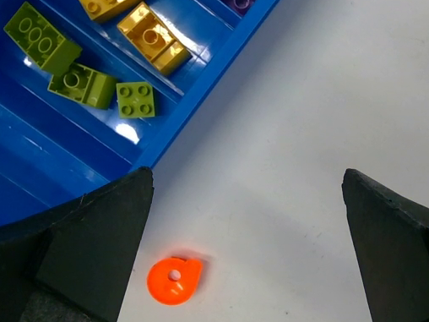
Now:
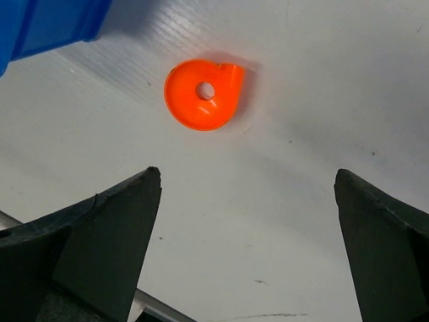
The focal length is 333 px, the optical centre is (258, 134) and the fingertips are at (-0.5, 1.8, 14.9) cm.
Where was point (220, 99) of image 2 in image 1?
[185, 281]
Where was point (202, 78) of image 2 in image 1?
[173, 268]
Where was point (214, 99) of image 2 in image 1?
[181, 281]
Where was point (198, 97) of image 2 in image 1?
[170, 280]
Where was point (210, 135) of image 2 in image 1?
[178, 307]
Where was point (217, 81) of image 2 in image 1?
[183, 269]
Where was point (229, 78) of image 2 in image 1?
[192, 269]
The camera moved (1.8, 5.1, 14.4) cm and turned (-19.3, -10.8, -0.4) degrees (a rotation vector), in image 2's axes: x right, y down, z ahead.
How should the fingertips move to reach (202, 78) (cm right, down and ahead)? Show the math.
Same point in image 1: (173, 268)
Lens distortion: small
With the camera's turn undone = (173, 268) rotated by (19.3, 10.8, 0.4) degrees = (241, 147)
Shift in y = 147 - 78 = 69 px
Pixels from centre = 147 - 134 = 13 px
Depth = (focal length * move down - pixels from centre * move ahead) / shift = (333 * 5.1 - 13 * 14.4) / 69 = (1698.3 - 187.2) / 69 = 1511.1 / 69 = 21.9 cm
Right of the camera = (x - centre x) * depth / focal length = (202 - 258) * 21.9 / 333 = -3.7 cm
Down from the camera = (y - centre y) * depth / focal length = (78 - 134) * 21.9 / 333 = -3.7 cm
From the fingertips = (right, down, depth) - fingertips = (-3.7, -3.7, 21.9) - (-0.5, 1.8, 14.9) = (-3.2, -5.5, 7.0) cm
Between the fingers? no
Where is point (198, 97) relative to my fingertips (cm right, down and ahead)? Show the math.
Same point in image 1: (170, 280)
Lens distortion: small
With the camera's turn undone = (170, 280) rotated by (19.3, 10.8, 0.4) degrees = (239, 157)
Shift in y = 157 - 97 = 60 px
Pixels from centre = 157 - 134 = 23 px
Depth = (focal length * move down - pixels from centre * move ahead) / shift = (333 * 5.1 - 23 * 14.4) / 60 = (1698.3 - 331.2) / 60 = 1367.1 / 60 = 22.8 cm
Right of the camera = (x - centre x) * depth / focal length = (198 - 258) * 22.8 / 333 = -4.1 cm
Down from the camera = (y - centre y) * depth / focal length = (97 - 134) * 22.8 / 333 = -2.5 cm
From the fingertips = (right, down, depth) - fingertips = (-4.1, -2.5, 22.8) - (-0.5, 1.8, 14.9) = (-3.6, -4.3, 7.9) cm
Between the fingers? no
